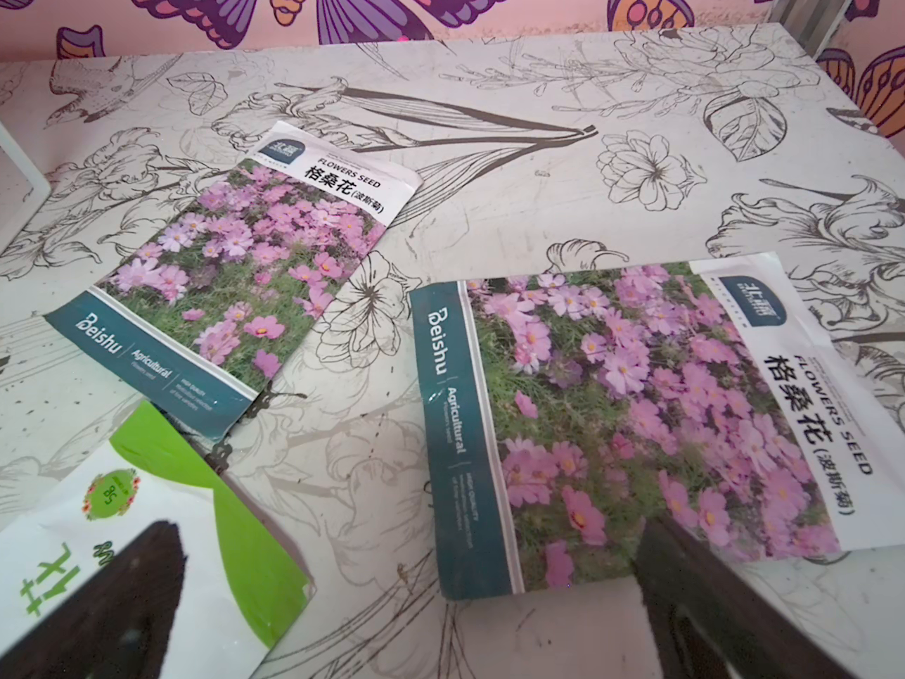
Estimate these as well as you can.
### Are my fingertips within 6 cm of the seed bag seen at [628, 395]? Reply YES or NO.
NO

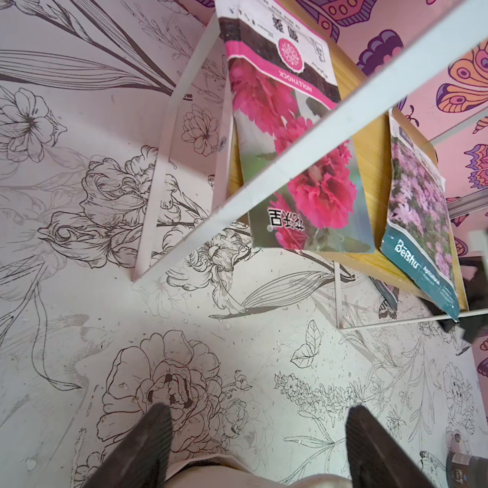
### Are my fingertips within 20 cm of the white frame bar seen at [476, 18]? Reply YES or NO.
YES

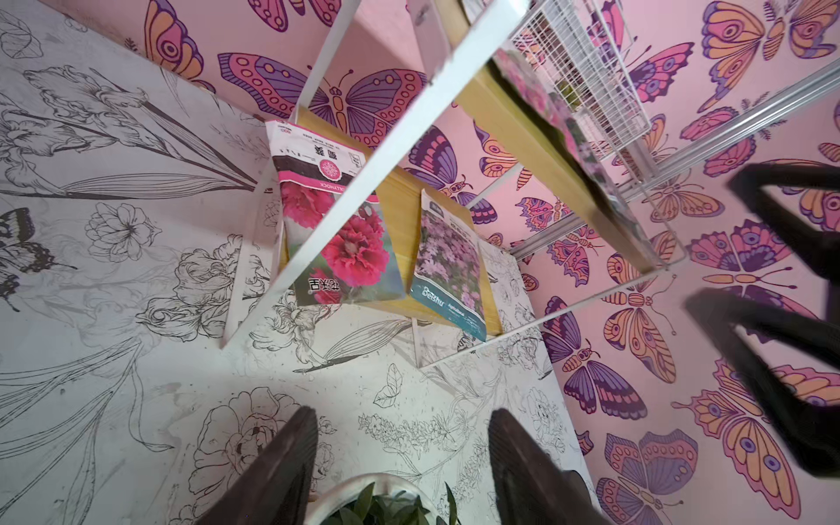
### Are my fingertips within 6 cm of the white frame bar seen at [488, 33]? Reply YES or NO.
NO

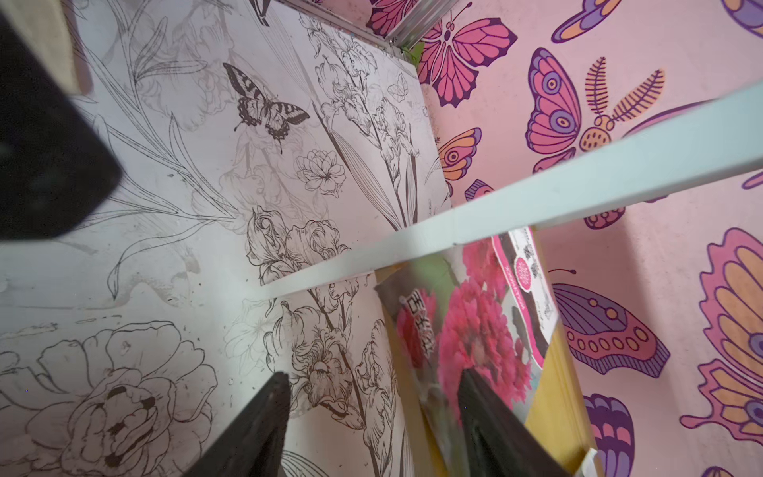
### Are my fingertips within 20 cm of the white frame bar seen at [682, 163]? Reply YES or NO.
YES

